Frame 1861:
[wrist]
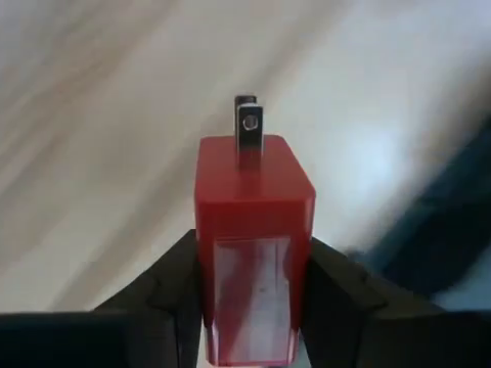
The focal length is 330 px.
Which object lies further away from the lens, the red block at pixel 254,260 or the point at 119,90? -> The point at 119,90 is farther.
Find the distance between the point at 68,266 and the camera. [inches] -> 5.8 inches, roughly.
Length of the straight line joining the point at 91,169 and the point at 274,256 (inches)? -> Best guess: 3.8 inches.
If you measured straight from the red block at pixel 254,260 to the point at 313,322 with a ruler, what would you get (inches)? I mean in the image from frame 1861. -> Approximately 0.8 inches.
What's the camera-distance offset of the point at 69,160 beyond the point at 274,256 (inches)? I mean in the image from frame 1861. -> About 2.0 inches.
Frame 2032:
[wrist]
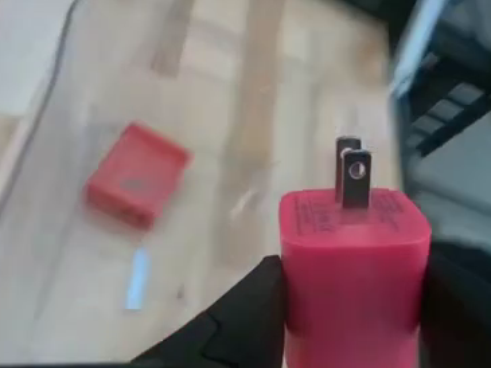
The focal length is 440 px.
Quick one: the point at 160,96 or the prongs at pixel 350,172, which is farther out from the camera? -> The point at 160,96 is the farther one.
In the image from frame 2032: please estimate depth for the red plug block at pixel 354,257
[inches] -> 3.6 inches from the camera.
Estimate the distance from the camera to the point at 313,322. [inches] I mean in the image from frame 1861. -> I'd estimate 3.2 inches.
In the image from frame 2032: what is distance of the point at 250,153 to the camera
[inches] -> Somewhere near 14.9 inches.
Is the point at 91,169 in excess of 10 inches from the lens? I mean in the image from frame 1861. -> No.
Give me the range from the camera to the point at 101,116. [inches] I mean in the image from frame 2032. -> Close to 13.4 inches.
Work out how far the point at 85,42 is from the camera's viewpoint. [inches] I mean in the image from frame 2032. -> Maybe 14.4 inches.
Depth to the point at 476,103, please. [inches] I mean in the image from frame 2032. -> Roughly 25.7 inches from the viewpoint.
